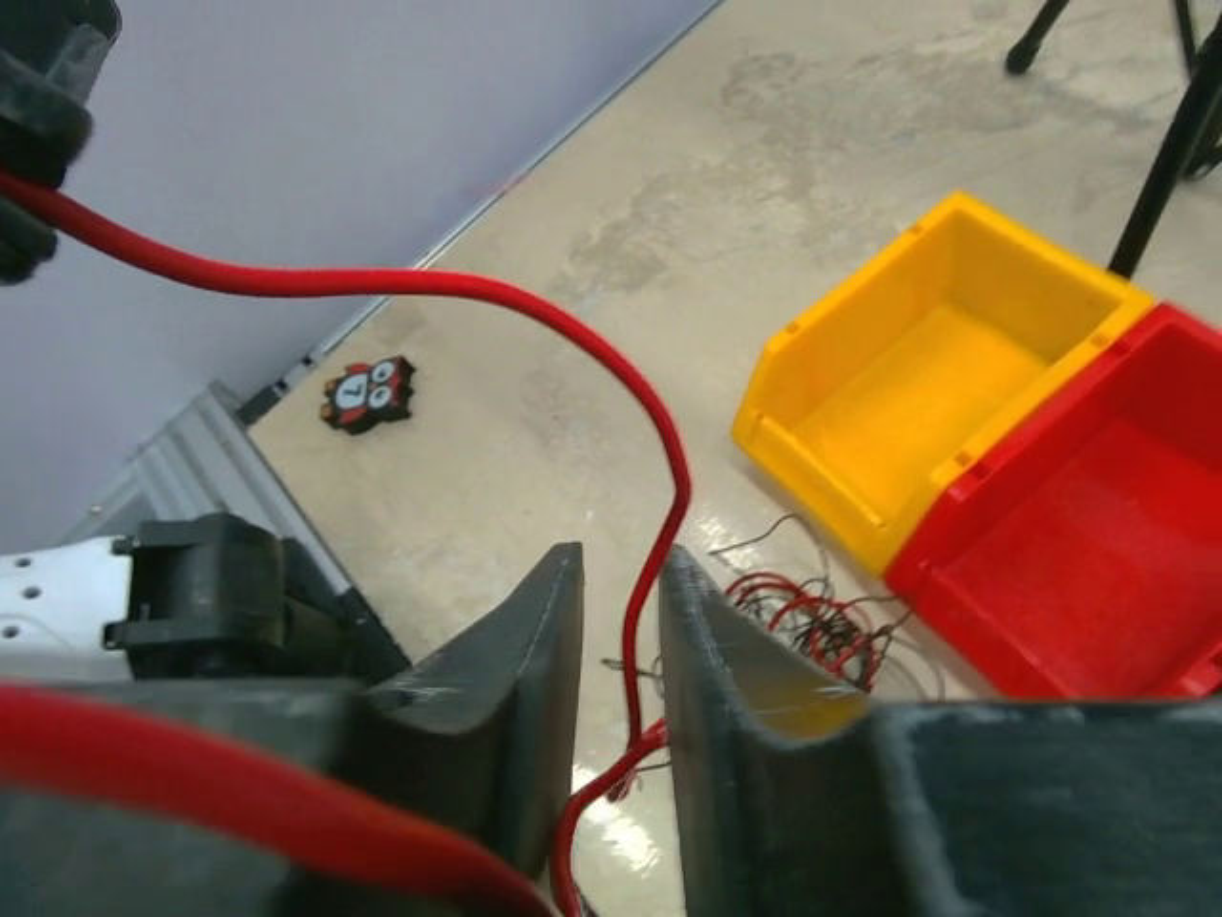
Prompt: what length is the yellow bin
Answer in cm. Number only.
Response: 18.0

